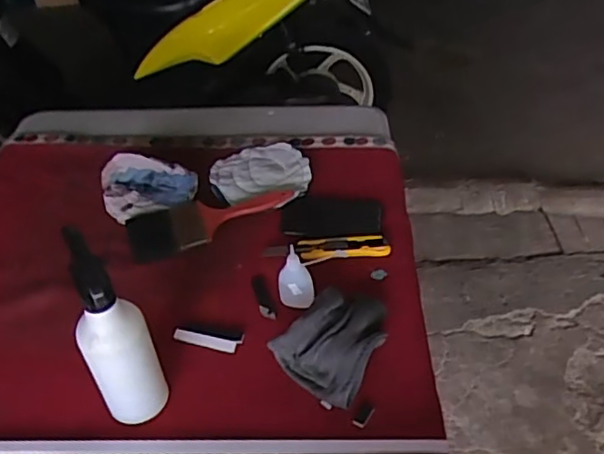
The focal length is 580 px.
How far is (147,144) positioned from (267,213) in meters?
0.292

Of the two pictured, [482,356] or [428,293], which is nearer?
[482,356]

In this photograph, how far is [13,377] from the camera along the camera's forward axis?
692 millimetres

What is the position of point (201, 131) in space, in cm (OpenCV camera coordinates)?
(-18.3, -17.5, 106.3)

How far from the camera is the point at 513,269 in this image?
1788 millimetres

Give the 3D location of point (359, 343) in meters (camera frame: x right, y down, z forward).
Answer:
(0.067, 0.136, 0.679)

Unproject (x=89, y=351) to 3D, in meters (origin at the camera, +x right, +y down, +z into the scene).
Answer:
(-0.209, 0.122, 0.571)

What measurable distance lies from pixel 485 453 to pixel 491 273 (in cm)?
59.6

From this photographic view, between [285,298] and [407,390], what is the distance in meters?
0.200

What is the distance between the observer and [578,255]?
5.940 ft

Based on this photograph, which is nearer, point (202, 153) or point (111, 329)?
point (111, 329)

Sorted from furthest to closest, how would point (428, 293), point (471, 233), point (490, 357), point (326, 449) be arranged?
point (471, 233)
point (428, 293)
point (490, 357)
point (326, 449)

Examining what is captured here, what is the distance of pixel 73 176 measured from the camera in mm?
1050

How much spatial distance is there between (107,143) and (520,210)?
142.1 centimetres

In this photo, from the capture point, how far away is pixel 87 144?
41.18 inches

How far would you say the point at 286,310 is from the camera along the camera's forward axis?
77.9 cm

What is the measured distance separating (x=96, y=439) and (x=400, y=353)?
36.0 cm

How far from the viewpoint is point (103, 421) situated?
65.3 centimetres

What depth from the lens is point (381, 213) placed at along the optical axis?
0.902m

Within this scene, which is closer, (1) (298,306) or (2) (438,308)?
(1) (298,306)

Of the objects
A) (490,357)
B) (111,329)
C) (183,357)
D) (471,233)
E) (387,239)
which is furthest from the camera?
(471,233)

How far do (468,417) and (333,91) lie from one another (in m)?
1.134

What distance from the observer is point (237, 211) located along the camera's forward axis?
0.890 metres
